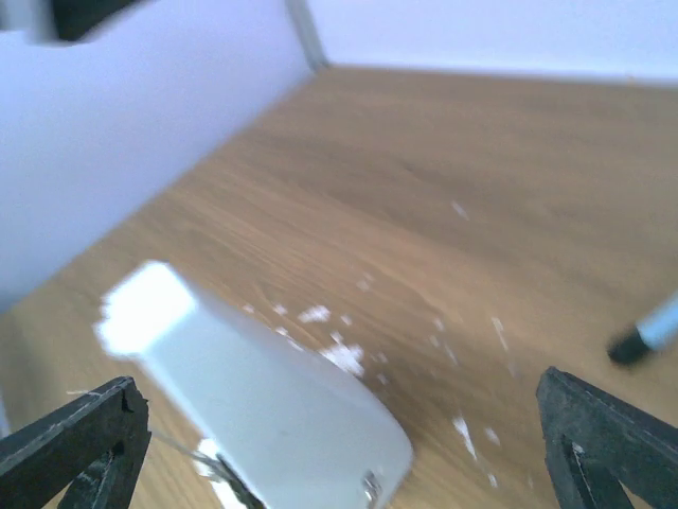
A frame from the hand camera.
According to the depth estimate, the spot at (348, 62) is 31 in from the camera.
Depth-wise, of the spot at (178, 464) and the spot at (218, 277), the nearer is the spot at (178, 464).
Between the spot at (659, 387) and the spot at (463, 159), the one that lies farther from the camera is the spot at (463, 159).
